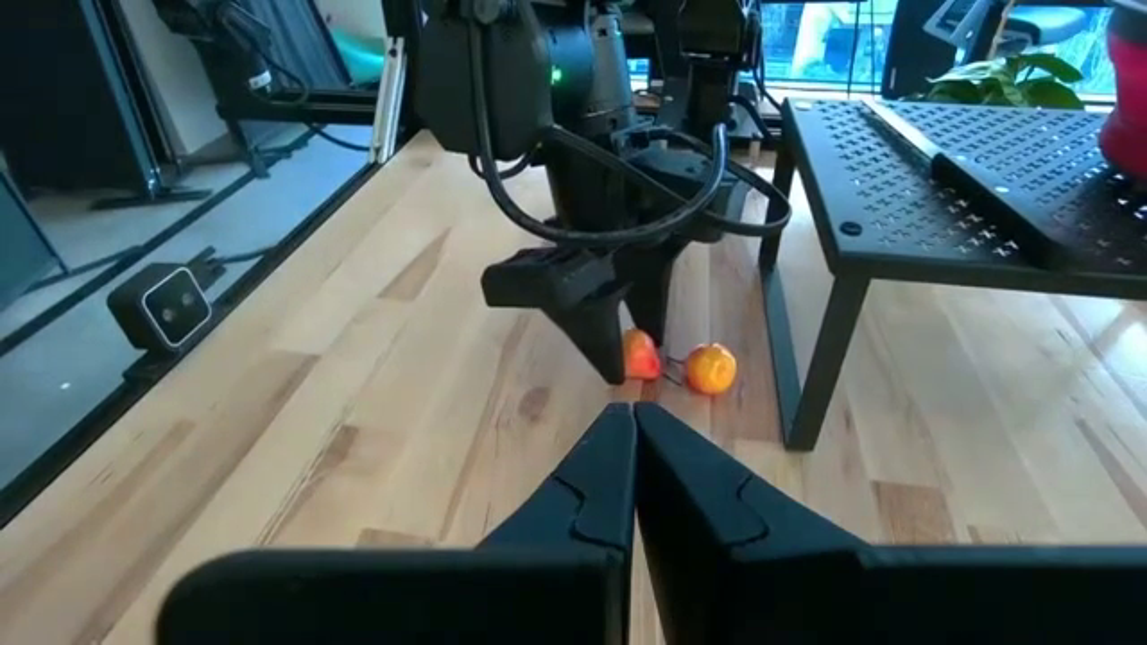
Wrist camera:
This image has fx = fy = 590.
Query: To find the black perforated stand at 902,230 in a copy of this photo rotated 180 degrees, should you look on the left or right?
Result: left
Query: If you stood in front of the camera, facing it, which way, left or right, would you turn your head to look straight at the black perforated stand at 902,230?
Result: left
